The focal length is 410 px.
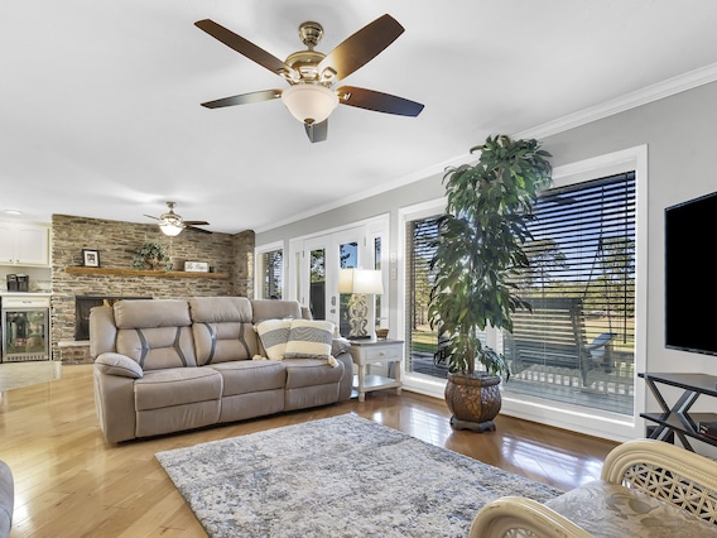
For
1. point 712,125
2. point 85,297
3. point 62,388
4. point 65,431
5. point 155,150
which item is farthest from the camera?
point 85,297

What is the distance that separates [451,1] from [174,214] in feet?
16.9

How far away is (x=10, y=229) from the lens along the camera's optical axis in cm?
697

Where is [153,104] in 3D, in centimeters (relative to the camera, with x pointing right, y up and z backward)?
(-148, 119, -295)

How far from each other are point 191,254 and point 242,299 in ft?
15.2

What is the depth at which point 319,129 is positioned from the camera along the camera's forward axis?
2697mm

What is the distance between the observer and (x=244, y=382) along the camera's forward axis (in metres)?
3.46

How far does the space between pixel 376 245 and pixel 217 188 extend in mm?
2176

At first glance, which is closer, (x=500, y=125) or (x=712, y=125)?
(x=712, y=125)

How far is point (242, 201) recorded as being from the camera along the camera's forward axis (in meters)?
5.99

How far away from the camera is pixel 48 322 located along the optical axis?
7012mm

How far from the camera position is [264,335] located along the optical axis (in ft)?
13.4

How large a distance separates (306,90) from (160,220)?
442cm

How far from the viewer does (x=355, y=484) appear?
2.29 metres

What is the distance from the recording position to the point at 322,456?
106 inches

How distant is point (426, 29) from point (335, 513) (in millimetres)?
2462

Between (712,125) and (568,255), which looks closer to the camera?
(712,125)

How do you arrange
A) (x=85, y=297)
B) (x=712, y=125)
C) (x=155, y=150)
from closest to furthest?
(x=712, y=125) < (x=155, y=150) < (x=85, y=297)

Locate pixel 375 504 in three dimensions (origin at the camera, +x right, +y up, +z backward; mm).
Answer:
(83, -1175, -2076)

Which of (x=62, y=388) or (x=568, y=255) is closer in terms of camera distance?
(x=568, y=255)

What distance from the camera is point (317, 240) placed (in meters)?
6.46

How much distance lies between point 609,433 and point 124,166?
16.5 feet

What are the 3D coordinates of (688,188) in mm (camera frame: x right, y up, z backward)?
(2079, 506, -2677)
